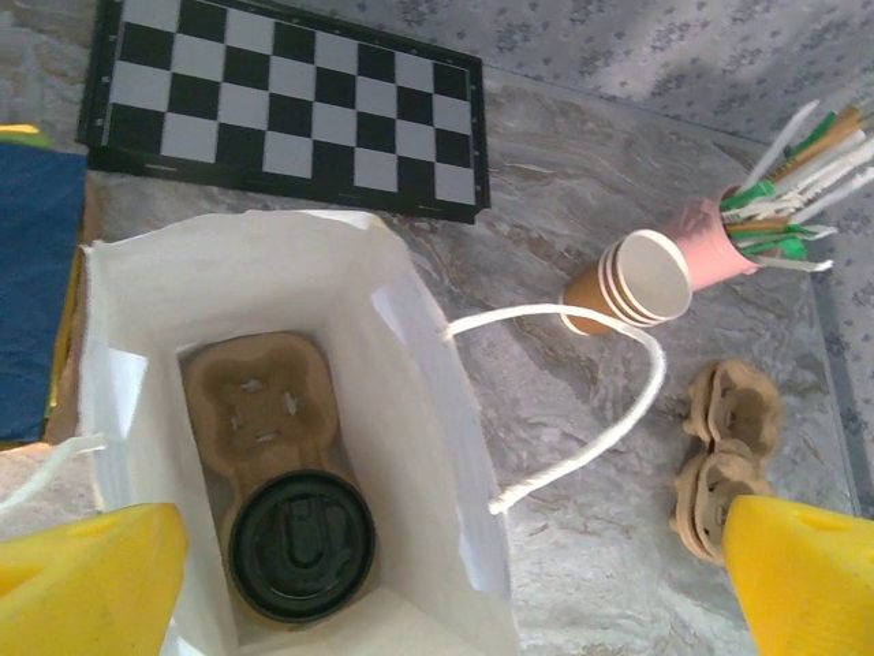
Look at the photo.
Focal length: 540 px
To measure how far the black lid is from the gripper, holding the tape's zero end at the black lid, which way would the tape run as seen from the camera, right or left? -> right
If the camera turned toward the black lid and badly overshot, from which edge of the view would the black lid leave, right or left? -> right
